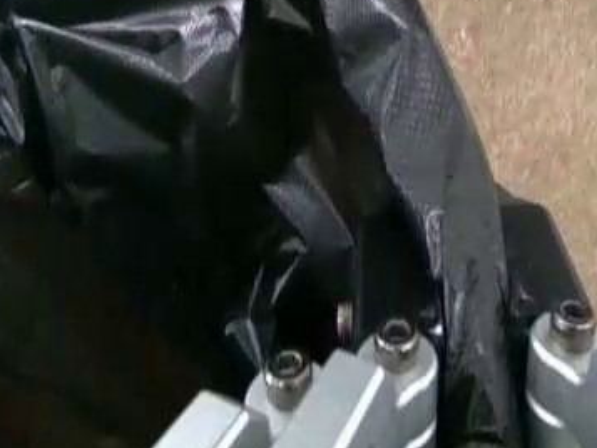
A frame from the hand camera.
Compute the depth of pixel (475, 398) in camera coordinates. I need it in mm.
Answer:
Depth: 93mm.
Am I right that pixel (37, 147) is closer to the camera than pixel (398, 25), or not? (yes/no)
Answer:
no
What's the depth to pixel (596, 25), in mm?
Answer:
It's 442mm away.
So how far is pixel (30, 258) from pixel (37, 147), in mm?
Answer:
About 24mm, straight-line.
